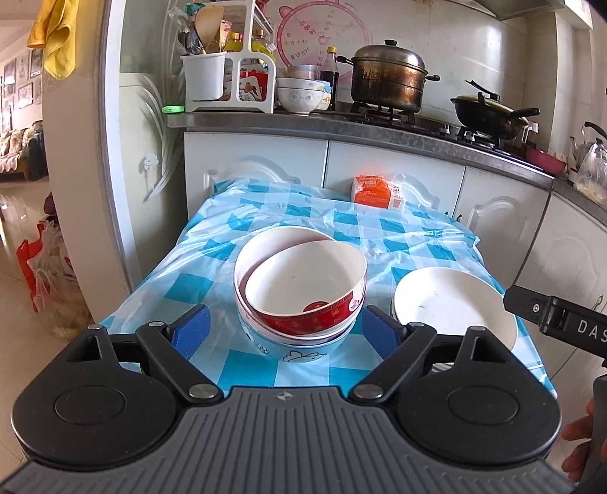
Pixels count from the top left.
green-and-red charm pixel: Not in the image
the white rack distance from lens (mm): 636
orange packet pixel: column 374, row 192
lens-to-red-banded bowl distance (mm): 297
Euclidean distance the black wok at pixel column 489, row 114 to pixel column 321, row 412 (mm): 1055
